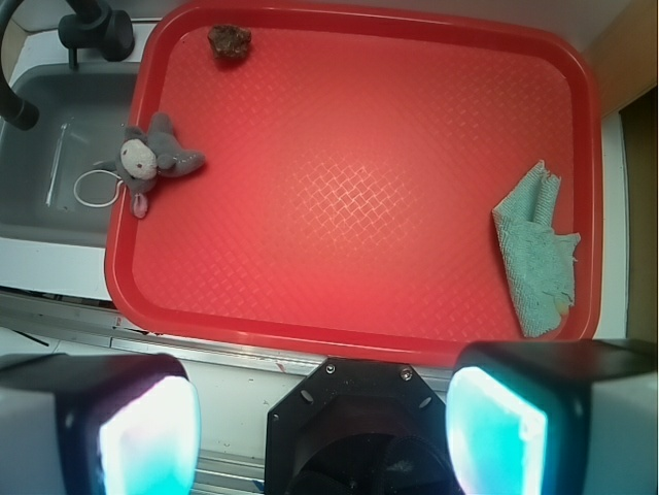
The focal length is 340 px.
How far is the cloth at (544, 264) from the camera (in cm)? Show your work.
Real size: about 12.6 cm
Edge pixels: (525, 176), (558, 325)
Size in the image = sqrt((558 - 525)^2 + (325 - 176)^2) = 153 px
Distance = focal length * real size / size in the image = 340 * 12.6 / 153 = 28.0 cm
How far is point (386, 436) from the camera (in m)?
0.208
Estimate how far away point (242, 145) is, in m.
0.313
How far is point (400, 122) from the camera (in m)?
0.304
